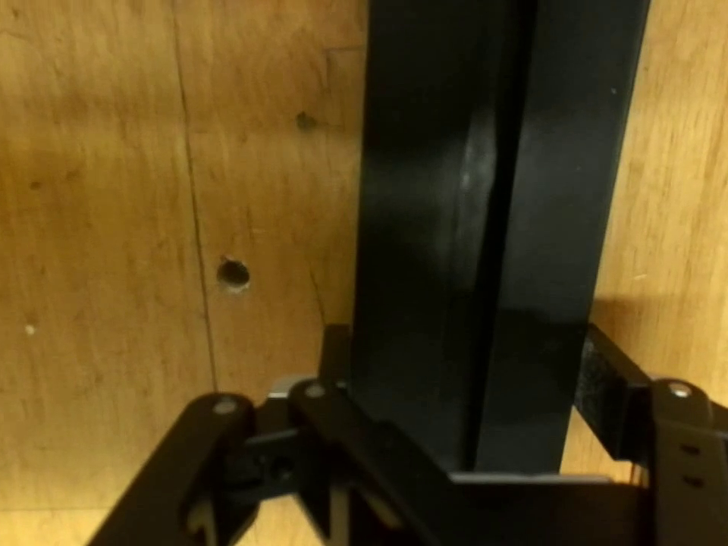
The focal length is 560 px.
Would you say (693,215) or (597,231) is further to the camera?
(693,215)

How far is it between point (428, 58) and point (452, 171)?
0.083ft

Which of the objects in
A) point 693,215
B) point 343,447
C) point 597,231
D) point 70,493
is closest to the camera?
point 343,447

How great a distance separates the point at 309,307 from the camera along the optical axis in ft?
0.543

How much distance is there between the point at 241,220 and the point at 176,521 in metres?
0.092

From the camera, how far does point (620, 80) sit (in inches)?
4.88

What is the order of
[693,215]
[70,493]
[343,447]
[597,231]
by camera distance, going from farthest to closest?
[70,493], [693,215], [597,231], [343,447]

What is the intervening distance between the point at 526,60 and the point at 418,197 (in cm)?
3.8

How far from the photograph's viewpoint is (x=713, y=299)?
6.50 inches

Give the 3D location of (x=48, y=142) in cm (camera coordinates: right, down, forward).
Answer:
(-8.6, -3.6, 15.1)

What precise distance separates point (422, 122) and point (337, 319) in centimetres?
6.7

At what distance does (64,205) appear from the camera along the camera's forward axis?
6.16 inches

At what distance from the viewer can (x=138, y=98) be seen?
0.486ft

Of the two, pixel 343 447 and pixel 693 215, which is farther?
pixel 693 215

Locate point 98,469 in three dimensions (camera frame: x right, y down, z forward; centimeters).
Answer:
(-8.7, 6.5, 18.1)

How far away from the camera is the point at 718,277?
0.536 feet

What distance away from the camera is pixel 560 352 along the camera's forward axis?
0.476 ft

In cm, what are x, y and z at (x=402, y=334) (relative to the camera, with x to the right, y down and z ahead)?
(1.0, 1.6, 14.1)

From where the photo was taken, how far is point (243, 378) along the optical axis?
17.2cm

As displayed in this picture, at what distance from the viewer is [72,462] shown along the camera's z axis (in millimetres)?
181

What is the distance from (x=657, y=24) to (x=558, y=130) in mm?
47

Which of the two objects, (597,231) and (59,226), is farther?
(59,226)
